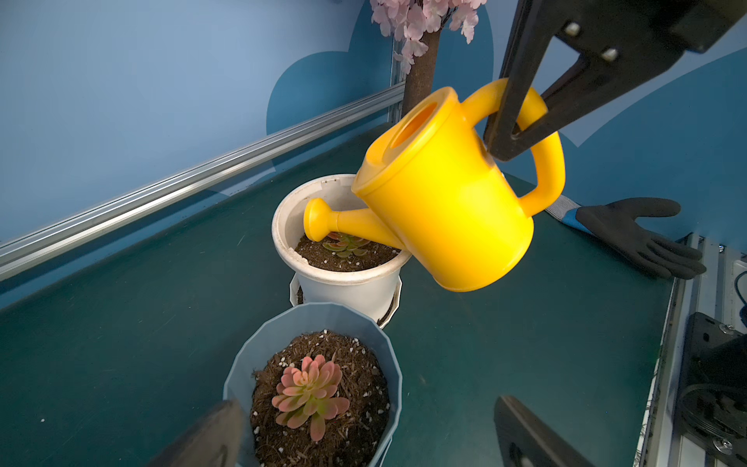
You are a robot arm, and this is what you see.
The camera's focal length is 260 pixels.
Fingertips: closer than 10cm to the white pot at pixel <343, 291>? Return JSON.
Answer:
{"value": false}
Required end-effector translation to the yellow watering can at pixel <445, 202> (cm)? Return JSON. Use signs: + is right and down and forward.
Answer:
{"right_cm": 4.9, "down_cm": -3.7, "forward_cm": 10.1}
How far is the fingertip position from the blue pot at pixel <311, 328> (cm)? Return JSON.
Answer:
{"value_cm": 18.1}
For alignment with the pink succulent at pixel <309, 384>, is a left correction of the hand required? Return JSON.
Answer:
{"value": true}
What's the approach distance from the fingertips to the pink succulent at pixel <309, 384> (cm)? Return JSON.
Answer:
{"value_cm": 8.9}
